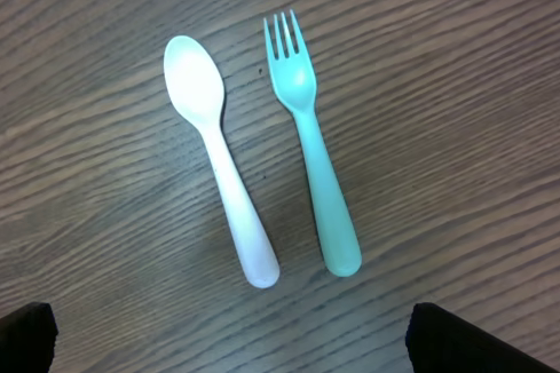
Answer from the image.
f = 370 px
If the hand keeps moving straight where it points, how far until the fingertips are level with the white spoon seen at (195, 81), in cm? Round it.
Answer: 15 centimetres
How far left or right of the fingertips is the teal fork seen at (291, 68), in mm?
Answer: right: 38 millimetres
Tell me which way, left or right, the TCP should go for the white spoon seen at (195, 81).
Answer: left
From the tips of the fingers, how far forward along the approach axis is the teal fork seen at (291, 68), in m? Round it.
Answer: 0.16 metres
